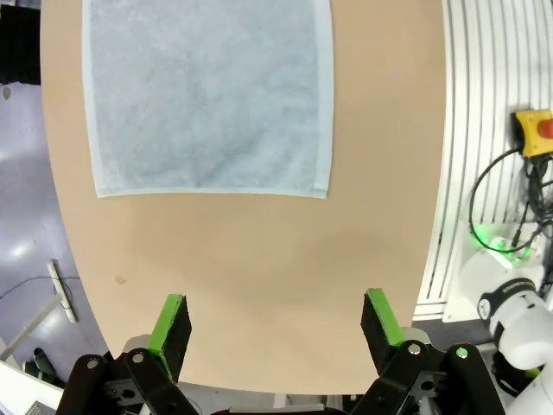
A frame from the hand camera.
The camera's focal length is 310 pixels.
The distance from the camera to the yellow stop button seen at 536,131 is 39.2cm.
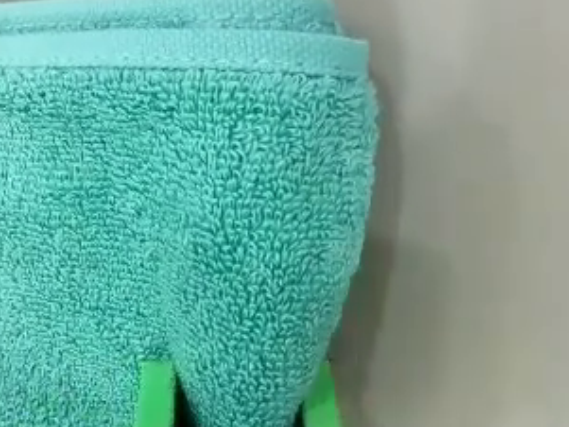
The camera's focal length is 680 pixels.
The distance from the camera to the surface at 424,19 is 13.2cm.
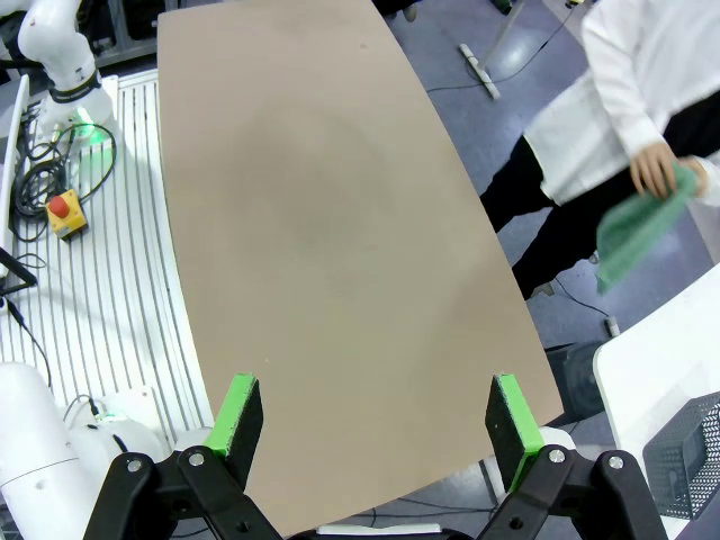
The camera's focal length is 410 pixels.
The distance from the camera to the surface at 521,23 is 279.0cm.
